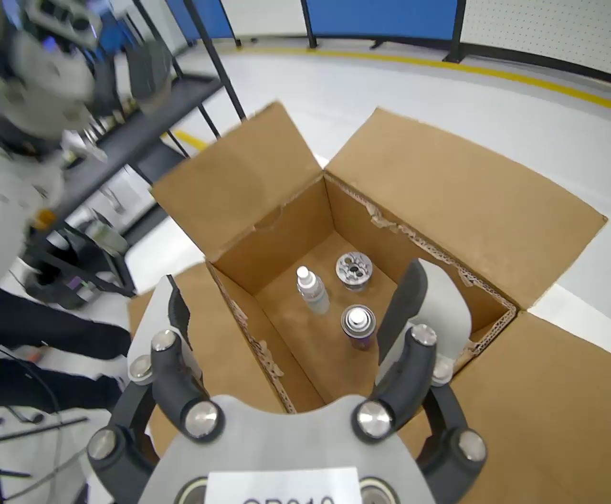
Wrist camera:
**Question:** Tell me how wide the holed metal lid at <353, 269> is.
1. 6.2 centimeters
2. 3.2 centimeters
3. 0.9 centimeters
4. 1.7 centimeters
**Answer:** 1.

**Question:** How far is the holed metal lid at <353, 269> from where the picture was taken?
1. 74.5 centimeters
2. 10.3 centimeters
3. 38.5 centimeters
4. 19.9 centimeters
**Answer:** 3.

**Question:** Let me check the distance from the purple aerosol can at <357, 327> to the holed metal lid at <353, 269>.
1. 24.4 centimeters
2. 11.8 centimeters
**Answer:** 2.

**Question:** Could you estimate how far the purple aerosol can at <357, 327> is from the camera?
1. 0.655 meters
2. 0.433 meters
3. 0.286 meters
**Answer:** 3.

